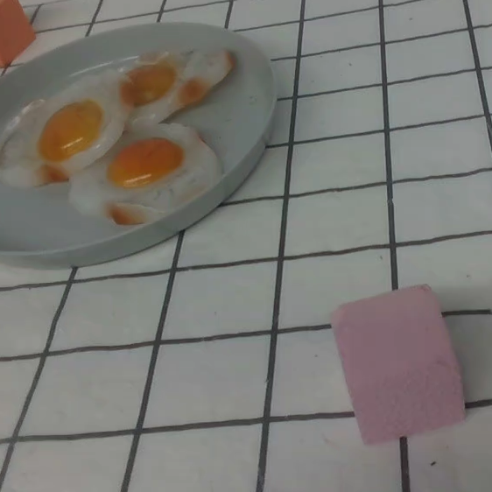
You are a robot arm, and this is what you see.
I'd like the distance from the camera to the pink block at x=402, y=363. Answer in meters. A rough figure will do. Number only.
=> 0.25
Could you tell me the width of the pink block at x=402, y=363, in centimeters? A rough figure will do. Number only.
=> 4
